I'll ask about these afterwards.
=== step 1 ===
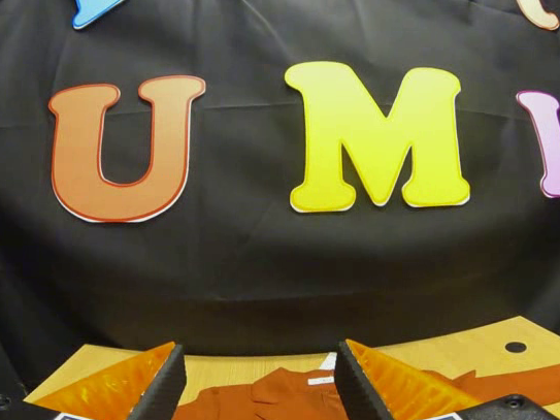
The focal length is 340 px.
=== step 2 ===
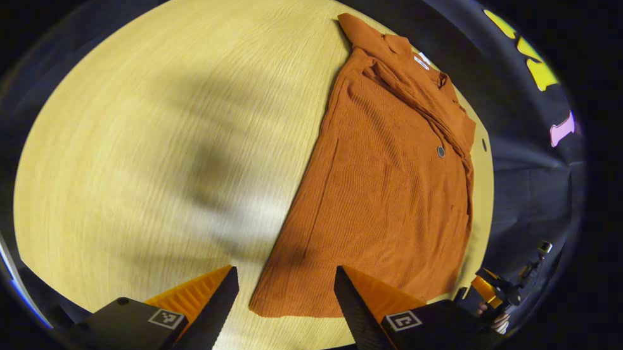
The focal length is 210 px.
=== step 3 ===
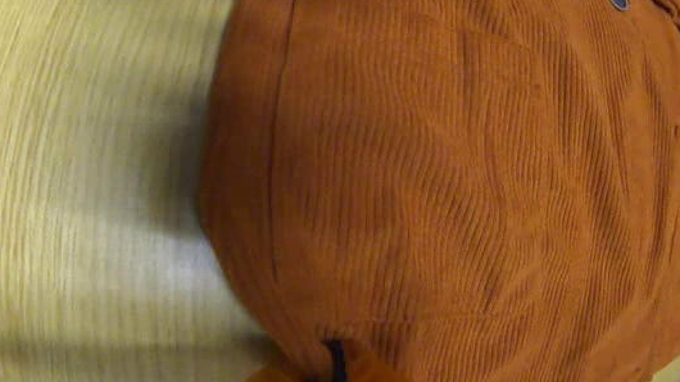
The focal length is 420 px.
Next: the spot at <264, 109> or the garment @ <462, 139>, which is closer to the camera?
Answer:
the spot at <264, 109>
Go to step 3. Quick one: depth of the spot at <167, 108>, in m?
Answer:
0.144 metres
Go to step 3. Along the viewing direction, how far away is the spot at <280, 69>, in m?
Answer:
0.158 metres
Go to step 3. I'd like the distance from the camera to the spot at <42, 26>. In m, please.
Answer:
0.122 metres
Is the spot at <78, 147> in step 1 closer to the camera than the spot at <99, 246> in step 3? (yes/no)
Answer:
no
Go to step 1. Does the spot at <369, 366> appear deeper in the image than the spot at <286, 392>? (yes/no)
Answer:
no
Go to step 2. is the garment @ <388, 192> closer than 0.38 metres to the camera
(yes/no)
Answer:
yes
